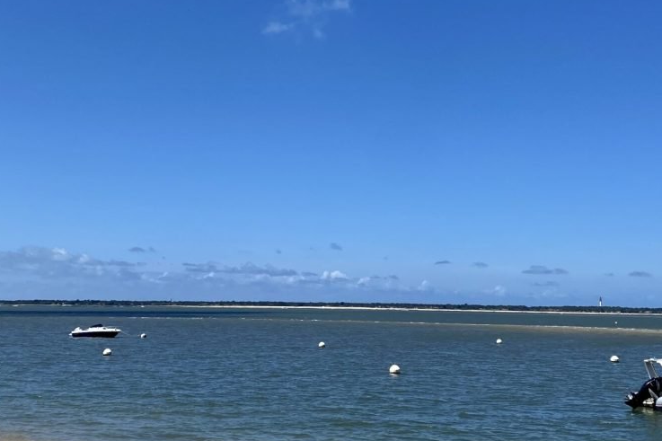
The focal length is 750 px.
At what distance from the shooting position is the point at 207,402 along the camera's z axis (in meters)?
34.5

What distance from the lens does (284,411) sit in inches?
1264

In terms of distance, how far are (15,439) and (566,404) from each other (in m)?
24.4

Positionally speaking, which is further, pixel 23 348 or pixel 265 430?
pixel 23 348

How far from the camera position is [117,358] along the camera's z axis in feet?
203

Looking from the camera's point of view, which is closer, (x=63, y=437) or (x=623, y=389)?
(x=63, y=437)

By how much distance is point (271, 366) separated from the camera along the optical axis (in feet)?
182

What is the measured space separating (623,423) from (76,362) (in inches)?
1588

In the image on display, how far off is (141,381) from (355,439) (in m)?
21.2

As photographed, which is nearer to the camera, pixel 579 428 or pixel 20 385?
pixel 579 428

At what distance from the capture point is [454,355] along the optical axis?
69.5m

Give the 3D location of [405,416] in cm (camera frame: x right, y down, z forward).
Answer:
(307, 810, 3144)

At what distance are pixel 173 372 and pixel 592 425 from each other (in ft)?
92.4

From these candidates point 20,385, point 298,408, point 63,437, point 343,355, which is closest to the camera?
point 63,437

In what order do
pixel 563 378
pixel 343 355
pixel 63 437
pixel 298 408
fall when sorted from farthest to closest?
pixel 343 355
pixel 563 378
pixel 298 408
pixel 63 437

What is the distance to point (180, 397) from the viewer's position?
36216mm

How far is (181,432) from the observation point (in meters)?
26.9

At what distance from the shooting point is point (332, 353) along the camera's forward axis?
236 feet

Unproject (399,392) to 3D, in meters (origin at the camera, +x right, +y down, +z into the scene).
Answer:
(3.59, 9.04, 39.99)

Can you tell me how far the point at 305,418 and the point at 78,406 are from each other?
1038 centimetres

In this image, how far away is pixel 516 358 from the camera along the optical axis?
6551cm

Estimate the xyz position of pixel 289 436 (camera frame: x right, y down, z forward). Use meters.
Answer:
(-1.46, 7.55, 26.60)

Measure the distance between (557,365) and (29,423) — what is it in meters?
42.9
